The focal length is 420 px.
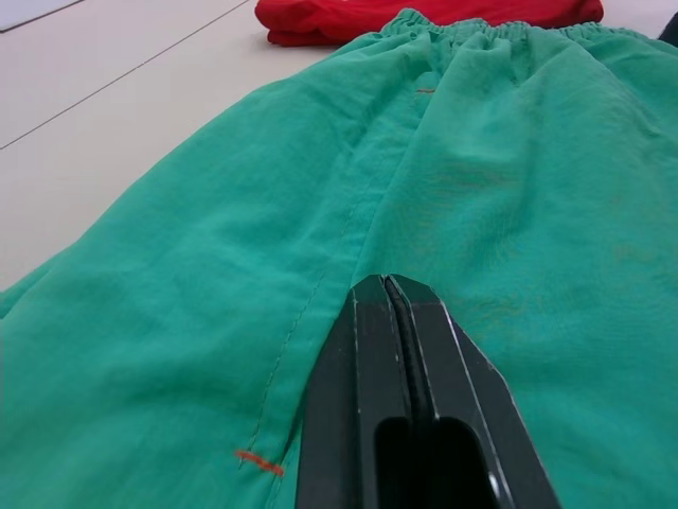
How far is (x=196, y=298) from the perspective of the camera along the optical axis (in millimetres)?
90

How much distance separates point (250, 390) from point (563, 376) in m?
0.06

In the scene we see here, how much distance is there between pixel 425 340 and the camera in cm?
6.6

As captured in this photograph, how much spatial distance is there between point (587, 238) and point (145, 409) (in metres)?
0.11

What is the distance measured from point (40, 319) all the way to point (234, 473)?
49 mm

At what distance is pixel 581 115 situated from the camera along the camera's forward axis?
0.13 metres

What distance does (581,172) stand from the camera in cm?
11.8

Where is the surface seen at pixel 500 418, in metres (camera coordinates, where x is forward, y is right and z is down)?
(0.058, 0.023, 0.023)

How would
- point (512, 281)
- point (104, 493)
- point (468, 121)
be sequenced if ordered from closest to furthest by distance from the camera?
1. point (104, 493)
2. point (512, 281)
3. point (468, 121)

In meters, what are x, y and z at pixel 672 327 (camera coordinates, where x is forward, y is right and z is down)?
(0.084, 0.069, 0.015)

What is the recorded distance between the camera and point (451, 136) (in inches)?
5.14

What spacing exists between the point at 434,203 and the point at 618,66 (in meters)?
0.13

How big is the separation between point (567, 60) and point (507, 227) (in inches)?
3.82

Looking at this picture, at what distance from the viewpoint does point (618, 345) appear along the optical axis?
8.4 cm

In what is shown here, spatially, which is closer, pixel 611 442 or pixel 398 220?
pixel 611 442

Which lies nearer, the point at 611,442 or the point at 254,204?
the point at 611,442

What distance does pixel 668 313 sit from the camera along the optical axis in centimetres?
8.6

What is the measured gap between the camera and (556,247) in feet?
0.34

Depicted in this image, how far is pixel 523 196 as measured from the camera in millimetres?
115

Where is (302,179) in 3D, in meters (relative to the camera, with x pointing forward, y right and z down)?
(0.119, -0.010, -0.021)

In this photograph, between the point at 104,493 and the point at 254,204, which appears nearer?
the point at 104,493

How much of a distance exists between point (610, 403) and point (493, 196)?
5.8 centimetres

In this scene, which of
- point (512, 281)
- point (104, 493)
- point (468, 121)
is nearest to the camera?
point (104, 493)
